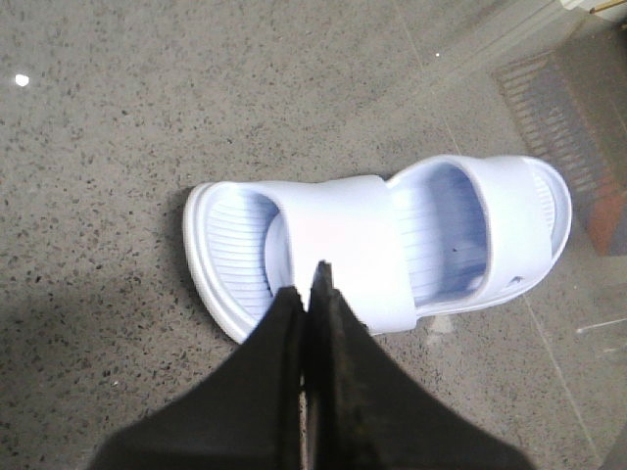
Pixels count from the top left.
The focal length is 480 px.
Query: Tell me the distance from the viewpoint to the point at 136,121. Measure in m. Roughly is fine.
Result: 0.27 m
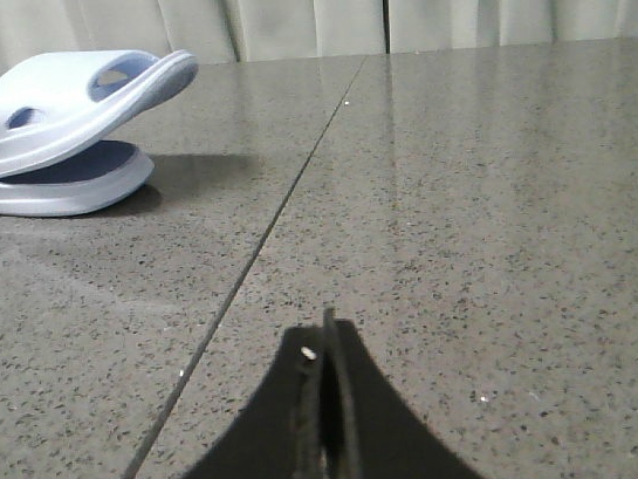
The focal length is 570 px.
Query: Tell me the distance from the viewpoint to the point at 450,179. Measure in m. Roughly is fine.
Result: 0.37 m
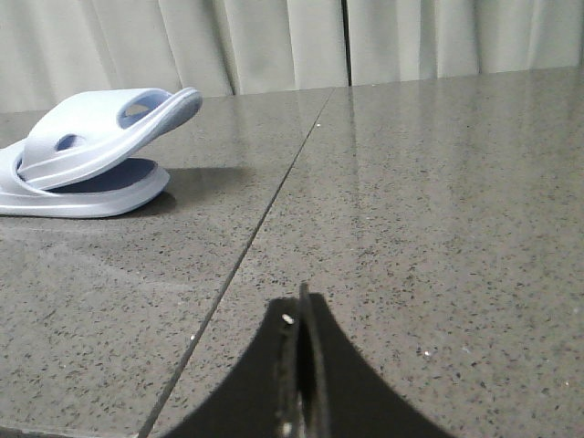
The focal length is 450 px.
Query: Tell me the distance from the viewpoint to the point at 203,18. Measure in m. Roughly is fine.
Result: 0.72 m
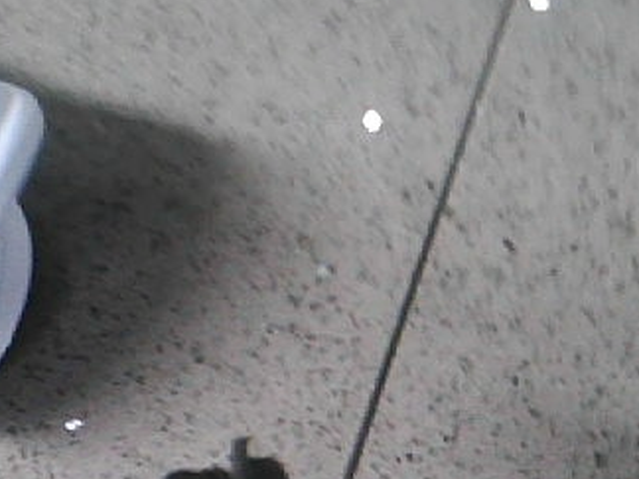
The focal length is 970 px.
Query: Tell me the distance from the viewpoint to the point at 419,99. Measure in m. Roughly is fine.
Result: 0.27 m
